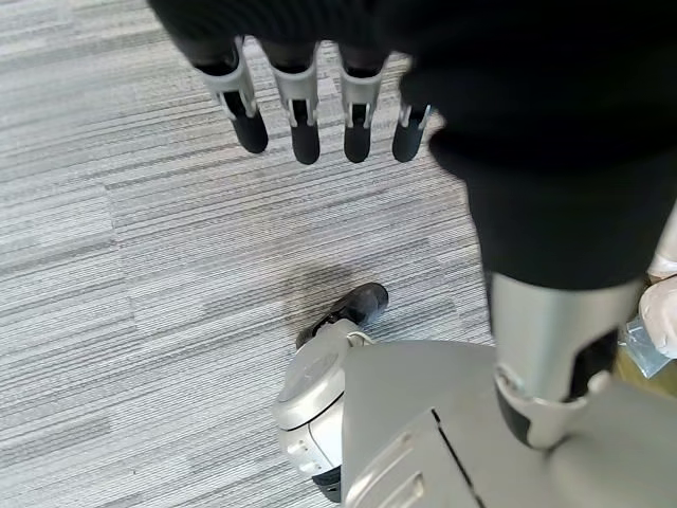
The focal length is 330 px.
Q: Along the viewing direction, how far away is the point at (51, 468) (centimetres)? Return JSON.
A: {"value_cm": 51.8}
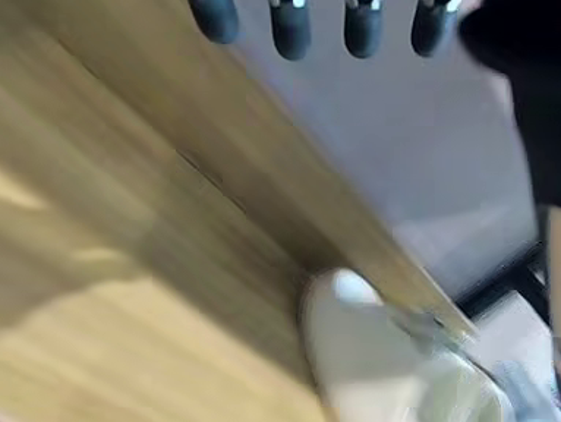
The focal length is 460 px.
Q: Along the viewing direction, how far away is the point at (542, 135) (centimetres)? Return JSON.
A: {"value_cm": 6.8}
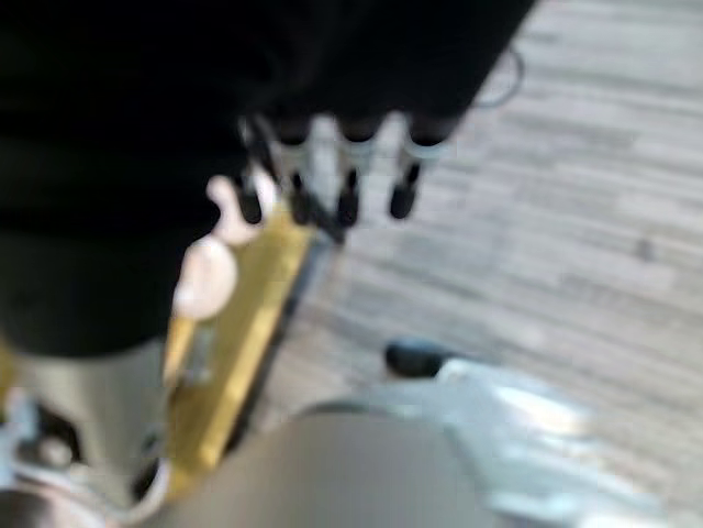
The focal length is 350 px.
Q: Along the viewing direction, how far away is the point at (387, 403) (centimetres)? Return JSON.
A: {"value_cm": 11.6}
